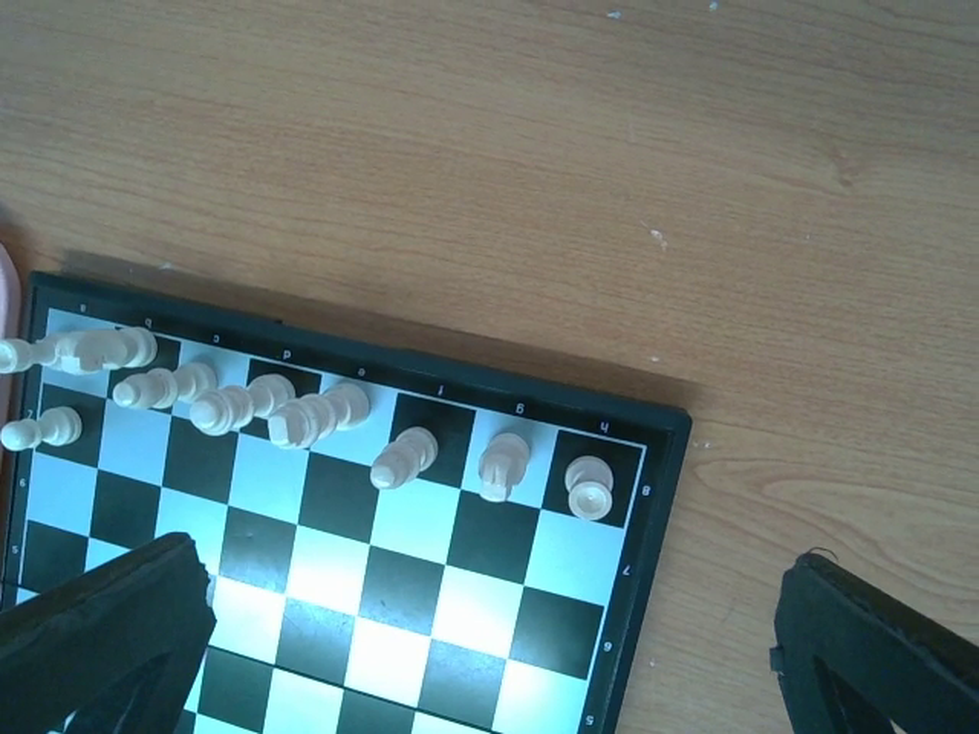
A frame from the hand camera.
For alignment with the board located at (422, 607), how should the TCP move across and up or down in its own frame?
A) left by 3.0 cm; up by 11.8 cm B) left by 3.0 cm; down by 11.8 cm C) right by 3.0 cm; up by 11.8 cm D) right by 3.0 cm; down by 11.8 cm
B
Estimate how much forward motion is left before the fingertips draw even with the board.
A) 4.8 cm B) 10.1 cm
B
